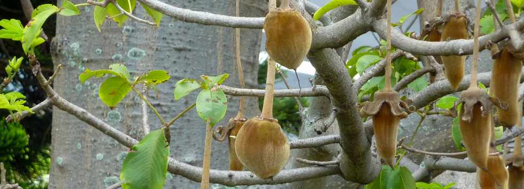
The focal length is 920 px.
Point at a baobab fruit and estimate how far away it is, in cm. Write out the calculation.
Pixel: (453, 60)
Opposite edges: (453, 89), (455, 14)
Size in the image = sqrt((455 - 453)**2 + (89 - 14)**2) = 75 px
Real size ~ 11.9 cm
Depth = focal length * real size / size in the image = 920 * 11.9 / 75 = 146.0 cm
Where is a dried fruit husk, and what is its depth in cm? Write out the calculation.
Pixel: (477, 123)
Opposite edges: (476, 87), (479, 167)
Size in the image = sqrt((479 - 476)**2 + (167 - 87)**2) = 80 px
Real size ~ 11.2 cm
Depth = focal length * real size / size in the image = 920 * 11.2 / 80 = 128.8 cm
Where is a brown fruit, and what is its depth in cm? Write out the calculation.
Pixel: (507, 86)
Opposite edges: (505, 48), (508, 126)
Size in the image = sqrt((508 - 505)**2 + (126 - 48)**2) = 78 px
Real size ~ 11.5 cm
Depth = focal length * real size / size in the image = 920 * 11.5 / 78 = 135.6 cm
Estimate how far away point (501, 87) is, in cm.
133.9
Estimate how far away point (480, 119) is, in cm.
127.1
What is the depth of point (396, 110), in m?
1.36
